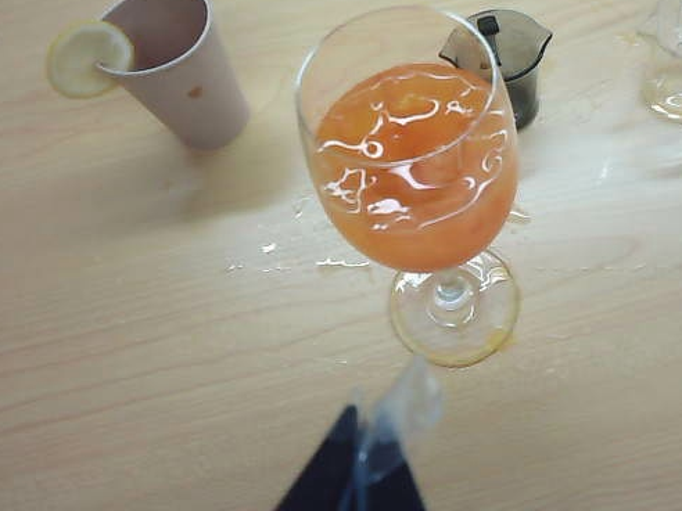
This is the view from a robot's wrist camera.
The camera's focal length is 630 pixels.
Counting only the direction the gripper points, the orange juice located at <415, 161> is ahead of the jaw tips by 4.3 inches.
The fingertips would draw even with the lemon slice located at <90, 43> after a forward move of 11.4 inches.
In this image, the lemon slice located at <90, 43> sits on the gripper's left.
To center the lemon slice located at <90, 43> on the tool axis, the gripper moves 7.3 inches left and 1.1 inches down.
